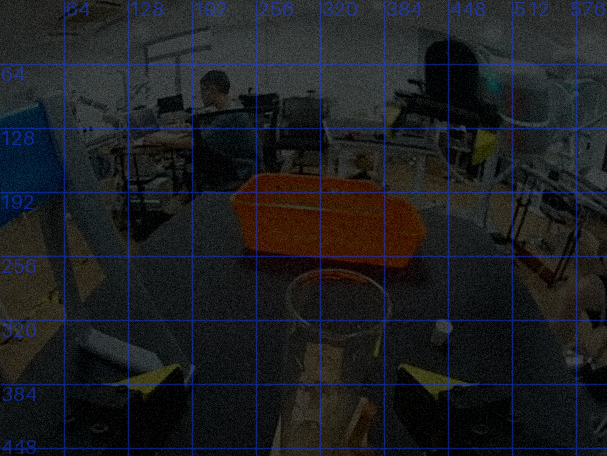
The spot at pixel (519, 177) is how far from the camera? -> 382 centimetres
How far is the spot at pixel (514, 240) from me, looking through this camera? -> 206 centimetres
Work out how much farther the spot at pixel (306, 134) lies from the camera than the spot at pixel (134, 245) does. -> 127 centimetres
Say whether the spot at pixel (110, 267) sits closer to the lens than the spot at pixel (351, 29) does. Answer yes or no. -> yes
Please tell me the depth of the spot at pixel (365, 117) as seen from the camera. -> 344 centimetres
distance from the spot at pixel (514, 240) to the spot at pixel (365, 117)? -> 227 centimetres
